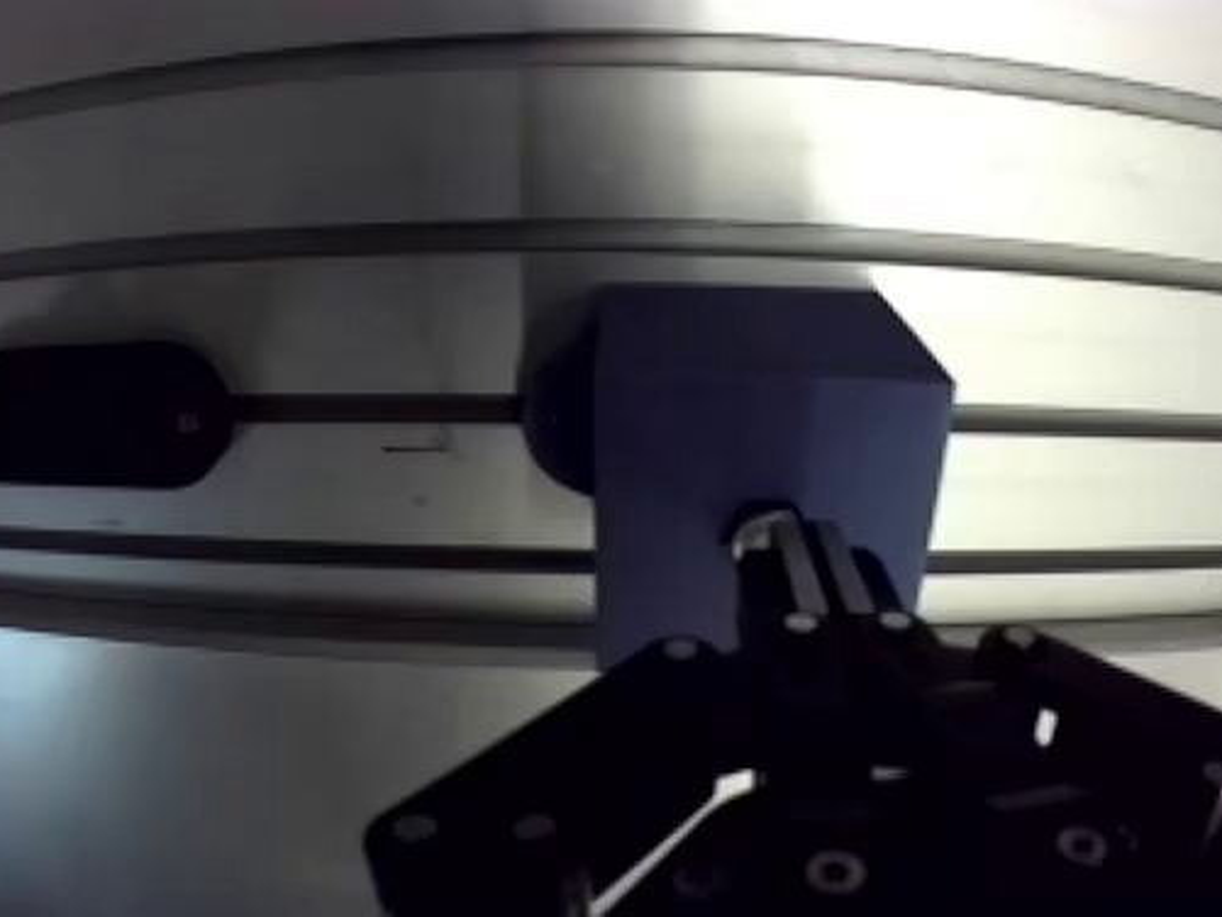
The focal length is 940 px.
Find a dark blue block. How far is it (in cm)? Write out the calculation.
Pixel: (771, 388)
Opposite edges: (596, 476), (937, 476)
Apparent span = 937 - 596 = 341 px
Real span ≈ 7.3 cm
Depth = focal length × real span / apparent span = 940 × 7.3 / 341 = 20.1 cm
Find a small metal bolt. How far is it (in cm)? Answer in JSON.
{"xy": [413, 830], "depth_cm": 9.4}
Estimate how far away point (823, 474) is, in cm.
19.4
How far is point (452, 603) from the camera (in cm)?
29.5
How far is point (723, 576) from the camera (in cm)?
20.4
